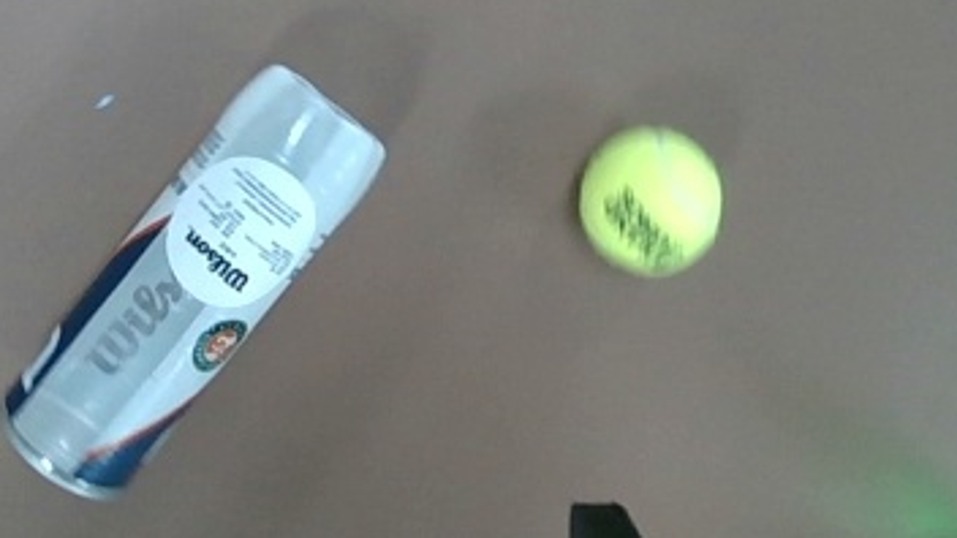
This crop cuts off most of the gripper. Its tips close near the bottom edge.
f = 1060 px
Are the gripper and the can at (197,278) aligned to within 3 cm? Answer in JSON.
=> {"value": false}
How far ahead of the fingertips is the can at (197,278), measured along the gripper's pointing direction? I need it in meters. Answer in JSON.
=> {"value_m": 0.303}
